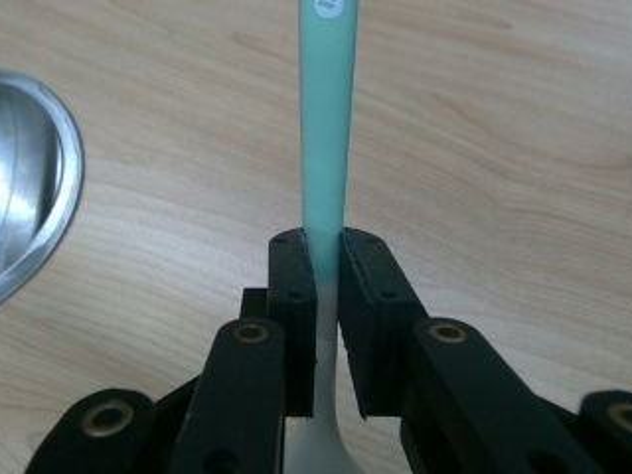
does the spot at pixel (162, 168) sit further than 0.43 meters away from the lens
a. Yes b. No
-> b
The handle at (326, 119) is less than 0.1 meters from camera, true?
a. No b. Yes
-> b
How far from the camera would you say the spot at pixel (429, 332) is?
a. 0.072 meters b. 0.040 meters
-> a
